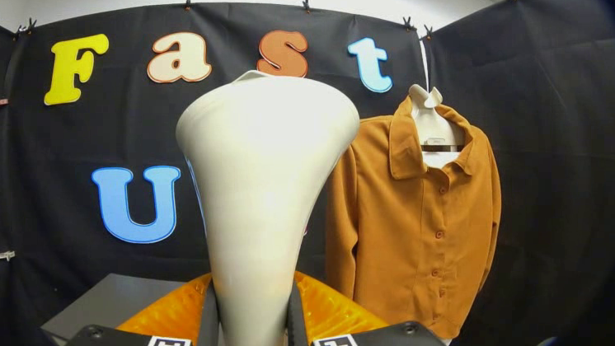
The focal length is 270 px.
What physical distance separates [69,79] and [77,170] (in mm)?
403

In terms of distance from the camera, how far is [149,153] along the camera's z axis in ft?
2.586

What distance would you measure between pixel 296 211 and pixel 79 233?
1036 mm

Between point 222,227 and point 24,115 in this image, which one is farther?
point 24,115

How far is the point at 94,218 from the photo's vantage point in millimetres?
729

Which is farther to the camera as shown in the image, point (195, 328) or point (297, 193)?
point (297, 193)

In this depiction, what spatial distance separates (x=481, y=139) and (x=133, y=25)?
1202mm

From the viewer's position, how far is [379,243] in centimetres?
45.0

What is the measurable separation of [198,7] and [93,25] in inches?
17.61

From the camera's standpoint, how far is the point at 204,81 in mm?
833

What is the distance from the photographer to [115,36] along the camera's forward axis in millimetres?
695

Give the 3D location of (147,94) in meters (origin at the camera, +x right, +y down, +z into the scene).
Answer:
(-0.537, -0.310, 0.769)

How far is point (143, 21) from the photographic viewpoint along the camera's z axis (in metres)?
0.728

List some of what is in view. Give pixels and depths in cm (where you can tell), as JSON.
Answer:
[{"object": "orange shirt", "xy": [417, 236], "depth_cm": 46.9}, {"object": "hanger", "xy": [436, 137]}, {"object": "steamer", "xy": [260, 195], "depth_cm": 11.2}]

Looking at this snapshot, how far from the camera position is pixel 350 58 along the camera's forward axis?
1.008m

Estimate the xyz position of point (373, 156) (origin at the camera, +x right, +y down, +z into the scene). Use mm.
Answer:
(116, -30, 457)

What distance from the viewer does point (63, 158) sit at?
0.671 metres

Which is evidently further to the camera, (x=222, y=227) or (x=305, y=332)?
(x=222, y=227)
